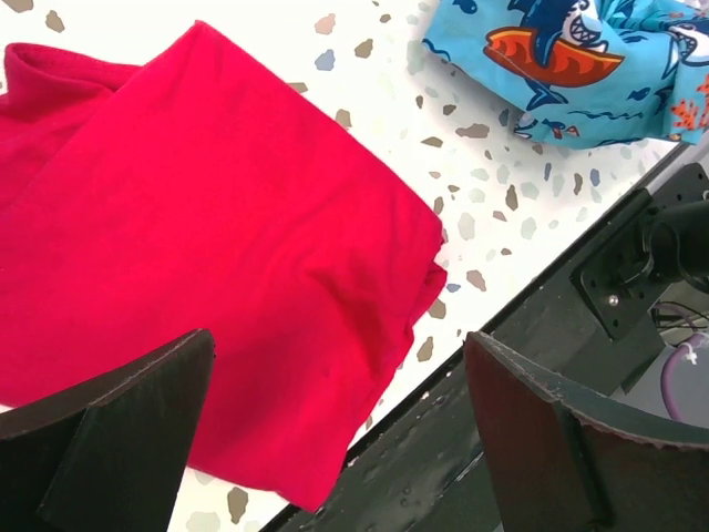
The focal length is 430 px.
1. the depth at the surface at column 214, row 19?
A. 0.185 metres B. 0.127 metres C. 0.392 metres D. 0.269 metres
D
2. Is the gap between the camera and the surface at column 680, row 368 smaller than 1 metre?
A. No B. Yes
B
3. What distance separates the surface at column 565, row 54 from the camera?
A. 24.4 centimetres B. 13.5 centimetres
A
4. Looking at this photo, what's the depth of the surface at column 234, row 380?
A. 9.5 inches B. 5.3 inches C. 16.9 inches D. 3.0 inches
A
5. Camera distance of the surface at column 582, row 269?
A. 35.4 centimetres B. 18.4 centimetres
A
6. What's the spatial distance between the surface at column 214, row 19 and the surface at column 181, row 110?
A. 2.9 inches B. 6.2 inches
A
